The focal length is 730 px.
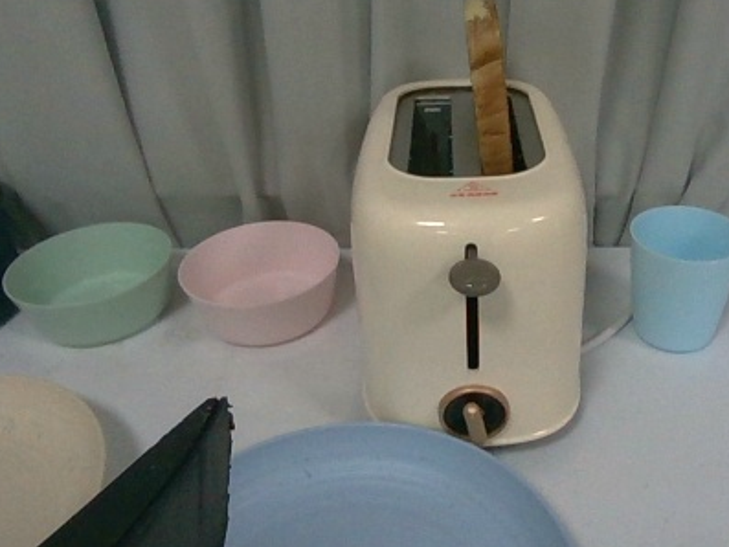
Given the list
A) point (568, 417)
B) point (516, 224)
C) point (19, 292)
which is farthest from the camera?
point (19, 292)

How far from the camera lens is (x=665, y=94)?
1.671 ft

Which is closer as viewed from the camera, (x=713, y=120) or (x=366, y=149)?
(x=366, y=149)

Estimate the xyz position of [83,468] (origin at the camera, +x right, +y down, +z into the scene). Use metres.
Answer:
(-0.157, 0.110, 0.435)

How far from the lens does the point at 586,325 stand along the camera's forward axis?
52.6cm

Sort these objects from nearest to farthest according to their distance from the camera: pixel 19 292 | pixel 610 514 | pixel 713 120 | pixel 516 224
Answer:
pixel 516 224 < pixel 610 514 < pixel 713 120 < pixel 19 292

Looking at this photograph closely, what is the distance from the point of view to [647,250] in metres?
0.462

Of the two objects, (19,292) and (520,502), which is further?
(19,292)

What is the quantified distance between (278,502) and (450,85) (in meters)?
0.298

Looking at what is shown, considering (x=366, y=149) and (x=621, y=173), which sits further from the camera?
(x=621, y=173)

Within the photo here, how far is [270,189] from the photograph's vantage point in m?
0.604

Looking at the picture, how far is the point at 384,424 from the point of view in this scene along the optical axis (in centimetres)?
41.8

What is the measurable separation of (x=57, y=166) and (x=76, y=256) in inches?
2.89

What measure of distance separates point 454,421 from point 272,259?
255 mm

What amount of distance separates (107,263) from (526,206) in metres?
0.391

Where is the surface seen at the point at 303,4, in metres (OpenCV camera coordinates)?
(-0.041, -0.183, 0.495)

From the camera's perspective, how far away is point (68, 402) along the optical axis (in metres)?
0.467

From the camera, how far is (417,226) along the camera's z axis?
1.180 feet

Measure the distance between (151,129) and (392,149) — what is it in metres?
0.247

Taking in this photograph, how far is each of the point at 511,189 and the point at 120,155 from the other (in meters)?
0.358

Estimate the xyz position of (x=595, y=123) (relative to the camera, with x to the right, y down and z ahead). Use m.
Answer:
(0.170, -0.110, 0.520)

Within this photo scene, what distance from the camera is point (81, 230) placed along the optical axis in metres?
0.611

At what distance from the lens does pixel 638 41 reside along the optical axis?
498 millimetres
